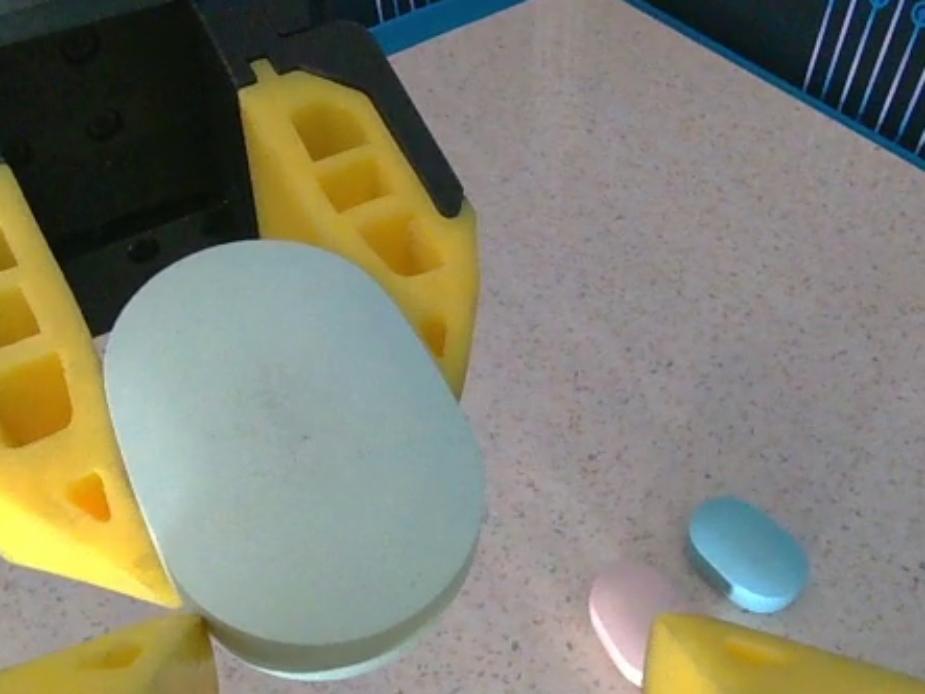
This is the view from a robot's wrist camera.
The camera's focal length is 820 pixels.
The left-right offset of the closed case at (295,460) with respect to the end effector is 1.6 centimeters to the left.
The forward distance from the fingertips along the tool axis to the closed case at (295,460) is 1.3 centimeters.
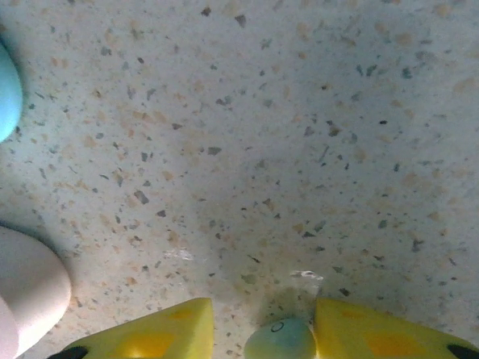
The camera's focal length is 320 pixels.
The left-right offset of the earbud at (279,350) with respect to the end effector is 0.4 centimeters to the right.
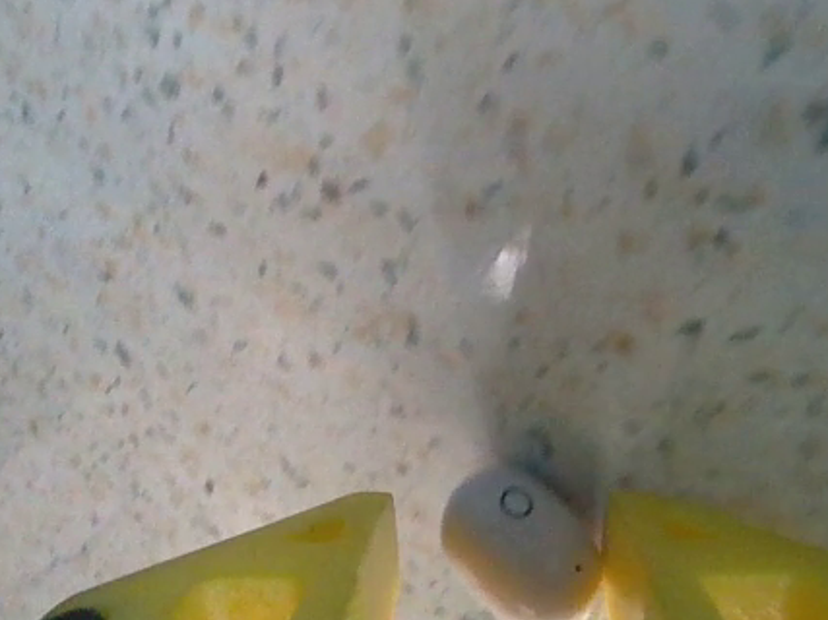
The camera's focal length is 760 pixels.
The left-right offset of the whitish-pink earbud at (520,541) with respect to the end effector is 0.3 centimeters to the right.
